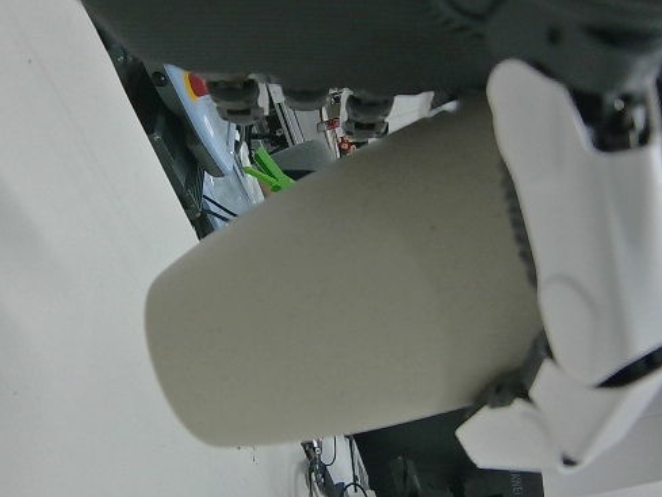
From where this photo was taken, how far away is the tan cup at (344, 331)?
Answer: 0.129 m
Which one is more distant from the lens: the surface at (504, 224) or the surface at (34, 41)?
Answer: the surface at (34, 41)
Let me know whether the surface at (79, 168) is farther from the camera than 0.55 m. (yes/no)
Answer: no
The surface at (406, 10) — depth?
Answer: 0.084 m
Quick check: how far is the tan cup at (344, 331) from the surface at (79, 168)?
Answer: 0.346 m
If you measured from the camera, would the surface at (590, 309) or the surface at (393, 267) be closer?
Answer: the surface at (590, 309)
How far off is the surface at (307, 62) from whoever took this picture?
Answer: 0.095 m
